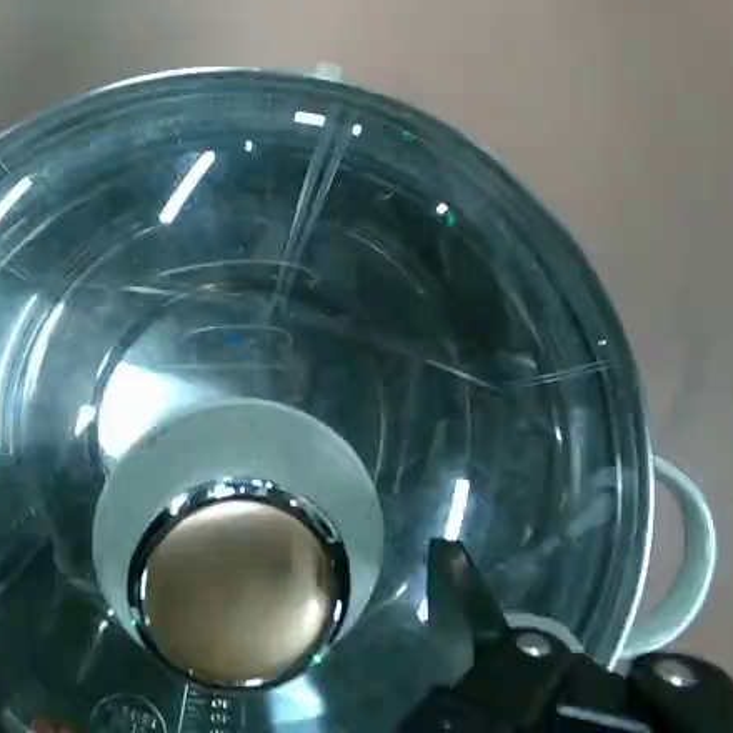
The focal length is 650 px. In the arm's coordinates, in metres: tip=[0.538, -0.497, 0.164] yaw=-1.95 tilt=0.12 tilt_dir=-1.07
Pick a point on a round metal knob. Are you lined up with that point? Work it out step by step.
Round metal knob: at (239, 583)
Where the gripper would land: (245, 551)
Gap right in the picture ≈ -0.001 m
Gap up in the picture ≈ 0.005 m (measured in the arm's xy plane; from this camera angle, the point appears below the landing spot)
Picture right, in the arm's axes = (cos(yaw), sin(yaw)) = (cos(-1.95), sin(-1.95)) = (-0.370, -0.929)
Picture up, in the arm's axes = (-sin(yaw), cos(yaw)) = (0.929, -0.370)
Move = gap right × picture right + gap up × picture up = -0.001 × (-0.370, -0.929) + 0.005 × (0.929, -0.370) = (0.005, -0.001) m
Target = tip + move = (0.538, -0.497) + (0.005, -0.001) = (0.543, -0.498) m
Distance to move = √(0.005² + (-0.001)²) = 0.005 m
Lined up (within 0.02 m)? 0.005 < 0.02, so yes
